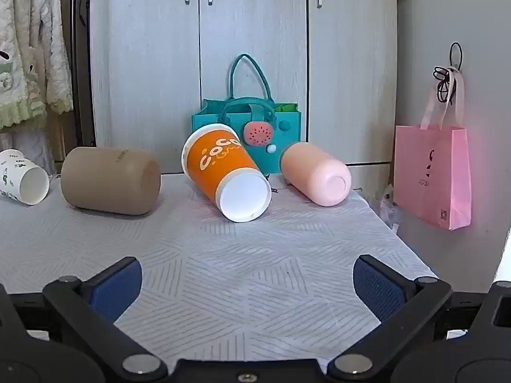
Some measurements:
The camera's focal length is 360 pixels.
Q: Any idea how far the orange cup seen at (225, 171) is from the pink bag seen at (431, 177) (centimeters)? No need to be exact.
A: 74
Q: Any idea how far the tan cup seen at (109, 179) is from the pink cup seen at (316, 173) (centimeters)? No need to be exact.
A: 24
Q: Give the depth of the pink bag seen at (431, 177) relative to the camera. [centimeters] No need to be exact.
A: 89
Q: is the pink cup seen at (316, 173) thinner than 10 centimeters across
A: Yes.
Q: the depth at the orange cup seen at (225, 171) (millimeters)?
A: 384
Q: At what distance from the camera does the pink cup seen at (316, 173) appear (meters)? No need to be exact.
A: 0.42
